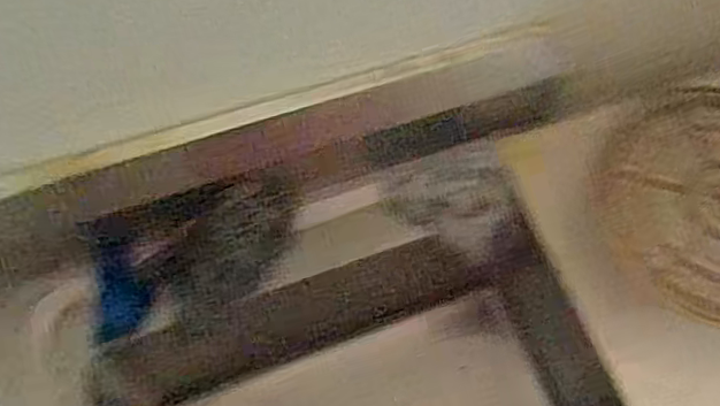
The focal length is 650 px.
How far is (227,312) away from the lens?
0.718 meters

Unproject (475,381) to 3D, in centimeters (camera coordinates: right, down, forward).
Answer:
(14.3, 22.0, 78.2)

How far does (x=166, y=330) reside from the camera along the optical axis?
2.260ft

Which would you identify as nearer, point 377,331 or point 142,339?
point 142,339

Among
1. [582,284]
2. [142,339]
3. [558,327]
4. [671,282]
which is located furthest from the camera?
[558,327]

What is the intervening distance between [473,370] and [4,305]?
0.494 metres

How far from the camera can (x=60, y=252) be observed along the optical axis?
63.1 cm

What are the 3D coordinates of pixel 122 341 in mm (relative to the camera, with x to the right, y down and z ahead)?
(-230, 138, 666)

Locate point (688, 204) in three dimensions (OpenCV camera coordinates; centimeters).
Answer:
(29.6, 0.1, 56.2)

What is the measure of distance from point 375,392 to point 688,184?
42.2 cm

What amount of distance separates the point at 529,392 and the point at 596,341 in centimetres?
22.4

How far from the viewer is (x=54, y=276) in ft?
2.066

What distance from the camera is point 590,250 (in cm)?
58.9

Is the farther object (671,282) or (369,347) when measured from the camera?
(369,347)

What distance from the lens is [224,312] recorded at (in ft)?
2.353

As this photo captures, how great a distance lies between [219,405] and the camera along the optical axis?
28.04 inches

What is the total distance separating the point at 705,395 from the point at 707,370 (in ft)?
0.095

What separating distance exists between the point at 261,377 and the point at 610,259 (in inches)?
15.79

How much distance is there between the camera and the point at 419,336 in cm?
78.3

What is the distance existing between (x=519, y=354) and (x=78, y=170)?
0.517 m

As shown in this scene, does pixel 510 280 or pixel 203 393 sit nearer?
pixel 203 393

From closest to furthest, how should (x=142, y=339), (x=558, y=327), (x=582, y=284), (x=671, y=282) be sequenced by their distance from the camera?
(x=671, y=282), (x=582, y=284), (x=142, y=339), (x=558, y=327)

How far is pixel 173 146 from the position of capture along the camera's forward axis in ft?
2.258
